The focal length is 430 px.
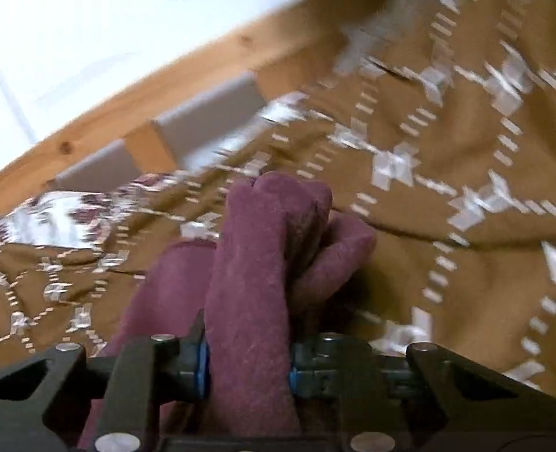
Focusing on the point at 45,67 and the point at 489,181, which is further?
the point at 45,67

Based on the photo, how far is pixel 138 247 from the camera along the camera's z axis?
39.7 centimetres

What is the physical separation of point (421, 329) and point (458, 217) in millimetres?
64

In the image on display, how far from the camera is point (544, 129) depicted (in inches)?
7.70

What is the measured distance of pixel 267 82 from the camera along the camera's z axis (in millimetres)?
507

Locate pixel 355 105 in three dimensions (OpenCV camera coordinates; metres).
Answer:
(0.063, -0.097, 0.340)

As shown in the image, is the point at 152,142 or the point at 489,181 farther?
the point at 152,142

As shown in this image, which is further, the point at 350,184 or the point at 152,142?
the point at 152,142

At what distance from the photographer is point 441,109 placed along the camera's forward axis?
0.261 metres

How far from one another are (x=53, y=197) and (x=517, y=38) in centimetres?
58.8

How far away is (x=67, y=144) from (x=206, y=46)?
0.238 meters

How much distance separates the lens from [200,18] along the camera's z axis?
531 mm

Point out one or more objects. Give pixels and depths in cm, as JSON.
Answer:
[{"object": "wooden bed rail", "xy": [66, 150], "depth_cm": 54.8}]

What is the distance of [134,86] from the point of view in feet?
1.675

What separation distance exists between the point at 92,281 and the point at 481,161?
0.364 metres

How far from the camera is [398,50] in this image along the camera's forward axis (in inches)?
12.17

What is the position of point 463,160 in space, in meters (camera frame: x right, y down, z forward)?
(0.109, -0.037, 0.235)

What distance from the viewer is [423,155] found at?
0.259m
